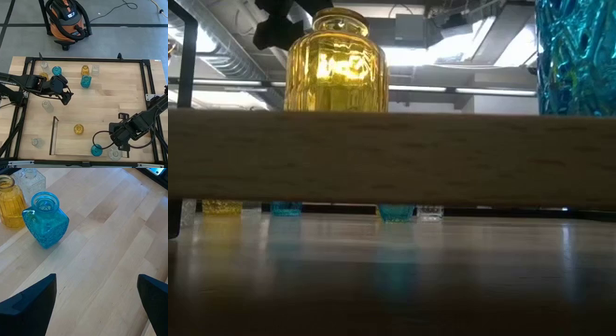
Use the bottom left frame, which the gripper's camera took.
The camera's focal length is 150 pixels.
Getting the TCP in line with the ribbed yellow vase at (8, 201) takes sixteen centimetres to the left and five centimetres up.
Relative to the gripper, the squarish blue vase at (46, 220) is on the left.
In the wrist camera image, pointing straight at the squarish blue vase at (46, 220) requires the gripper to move up.
